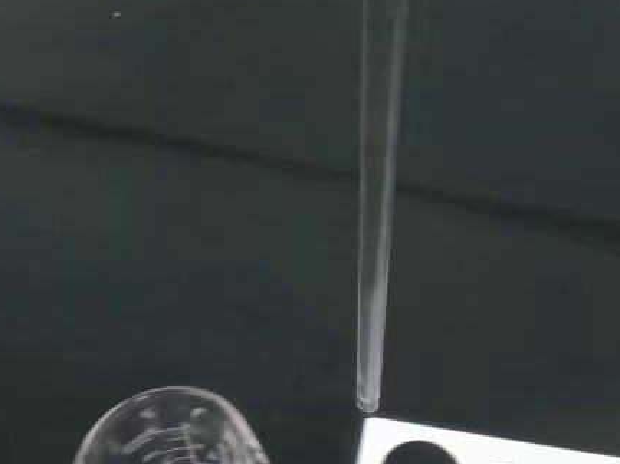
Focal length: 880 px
Looking through the camera, the surface at <180, 141> is about 576 mm away.
Measured in 3D, the distance from the surface at <102, 209> to the surface at <170, 0> is 220 mm.
Going straight from the surface at <305, 213> to the surface at <180, 141> covers 107 mm.
Depth comparison of the surface at <612, 289> and the surface at <170, 0>: the farther is the surface at <170, 0>.
